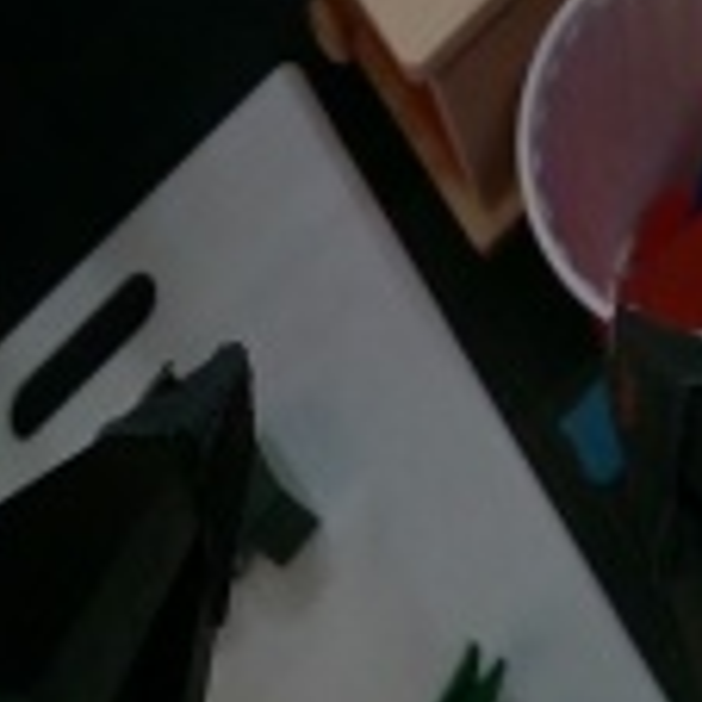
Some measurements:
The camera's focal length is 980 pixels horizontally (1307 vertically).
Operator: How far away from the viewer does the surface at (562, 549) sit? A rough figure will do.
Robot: 0.34 m
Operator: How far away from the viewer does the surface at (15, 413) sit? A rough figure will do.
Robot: 0.44 m
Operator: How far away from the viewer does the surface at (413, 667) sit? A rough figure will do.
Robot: 0.35 m
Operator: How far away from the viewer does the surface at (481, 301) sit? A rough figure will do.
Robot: 0.38 m
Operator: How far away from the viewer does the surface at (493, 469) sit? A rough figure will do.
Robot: 0.36 m
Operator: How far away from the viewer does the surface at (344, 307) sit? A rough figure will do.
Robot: 0.40 m
